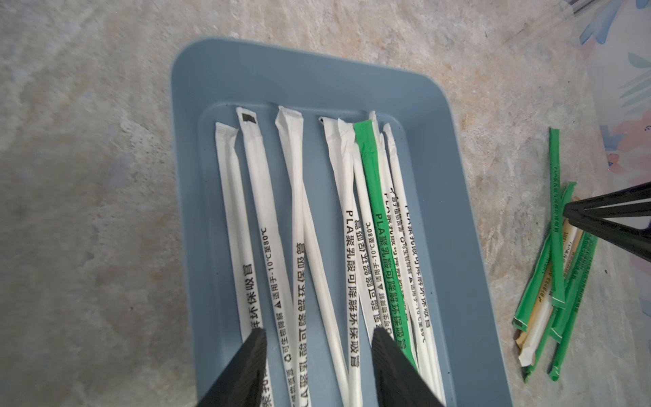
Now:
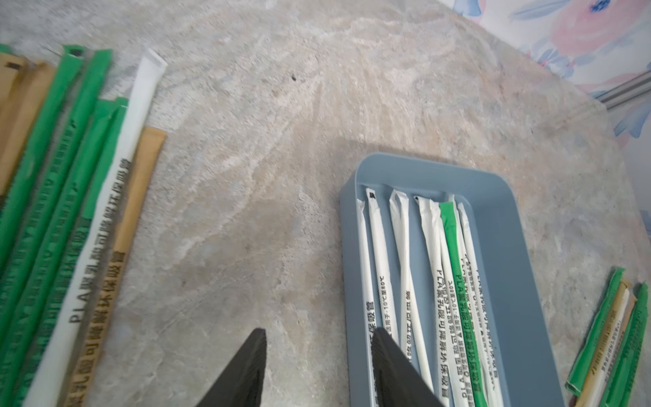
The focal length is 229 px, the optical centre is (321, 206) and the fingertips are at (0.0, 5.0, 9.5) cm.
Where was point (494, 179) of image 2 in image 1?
[422, 84]
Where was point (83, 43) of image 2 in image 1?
out of view
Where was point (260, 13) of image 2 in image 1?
out of view
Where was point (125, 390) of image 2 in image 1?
out of view
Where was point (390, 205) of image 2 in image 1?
[278, 130]
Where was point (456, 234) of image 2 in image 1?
[378, 163]
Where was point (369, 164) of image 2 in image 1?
[217, 59]
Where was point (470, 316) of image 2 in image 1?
[394, 262]
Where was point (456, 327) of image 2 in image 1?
[376, 278]
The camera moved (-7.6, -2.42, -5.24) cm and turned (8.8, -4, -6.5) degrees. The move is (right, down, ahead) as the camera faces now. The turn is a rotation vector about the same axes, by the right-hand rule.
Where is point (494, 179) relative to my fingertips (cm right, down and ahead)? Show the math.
Same point in image 1: (422, 84)
Lens distortion: small
With the camera's turn undone = (422, 84) rotated by (-8.8, 4, 6.5) degrees = (446, 135)
Disparity in x = 446 - 494 = -48 px
Pixels from centre = 446 - 321 = 125 px
Depth = (focal length * move right - pixels from centre * move ahead) / disparity = (229 * (-7.6) - 125 * (-5.24)) / (-48) = (-1740.4 - (-655)) / (-48) = -1085.4 / (-48) = 22.6 cm
Right of the camera ≈ 17.1 cm
Down from the camera ≈ -2.5 cm
Offset = (right, down, depth) - fingertips = (17.1, -2.5, 22.6) - (0.0, 5.0, 9.5) = (17.1, -7.5, 13.1) cm
Would the fingertips close on that exact spot? no
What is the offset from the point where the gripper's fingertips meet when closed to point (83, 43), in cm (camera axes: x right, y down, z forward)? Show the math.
Same point in image 1: out of view, so can't triangulate
Estimated depth ≈ 15.8 cm
Right of the camera ≈ -16.5 cm
Down from the camera ≈ -10.6 cm
Offset = (right, down, depth) - fingertips = (-16.5, -10.6, 15.8) - (0.0, 5.0, 9.5) = (-16.5, -15.6, 6.3) cm
Would the fingertips close on that exact spot? no
